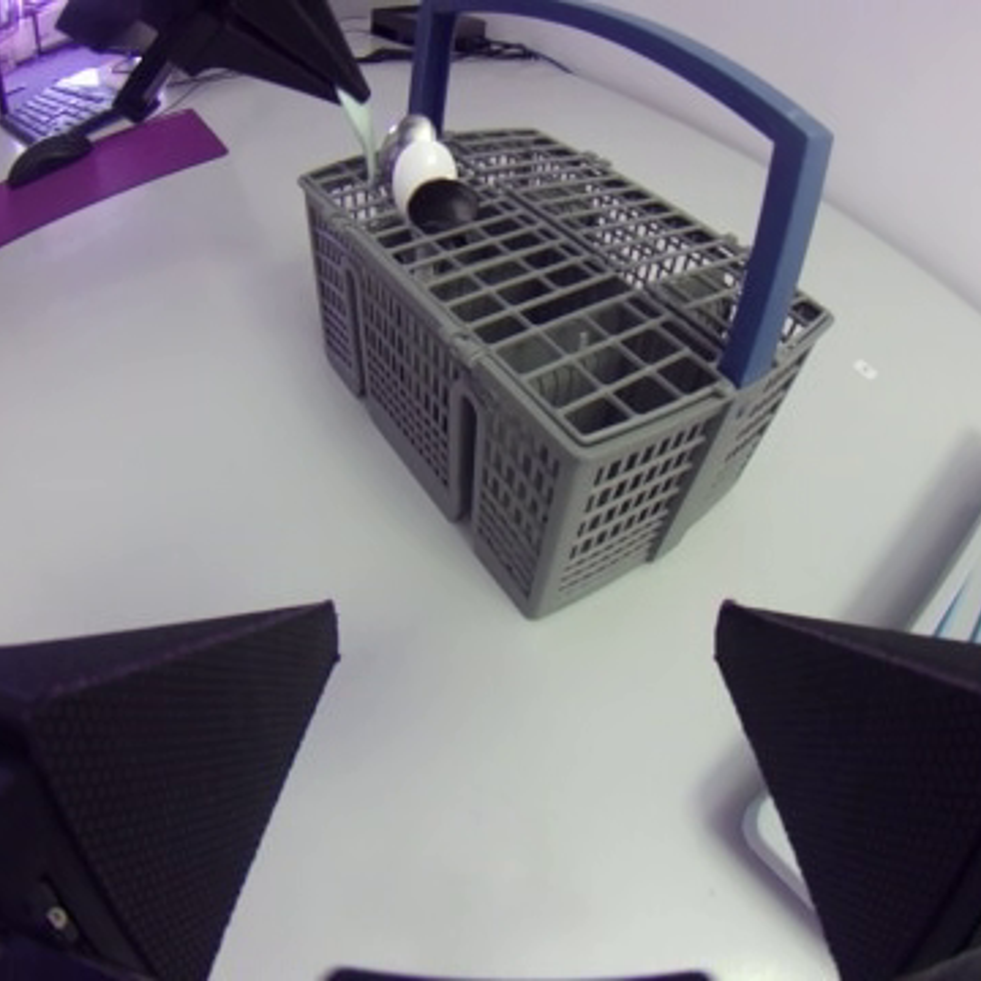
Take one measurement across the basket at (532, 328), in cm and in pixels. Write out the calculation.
Actual span ≈ 18.1 cm
Opposite edges: (389, 440), (679, 210)
Apparent span = √((679 - 389)² + (440 - 210)²) = 370 px
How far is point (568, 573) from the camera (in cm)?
23.9
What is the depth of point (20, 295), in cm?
38.1
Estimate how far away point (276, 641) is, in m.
0.08
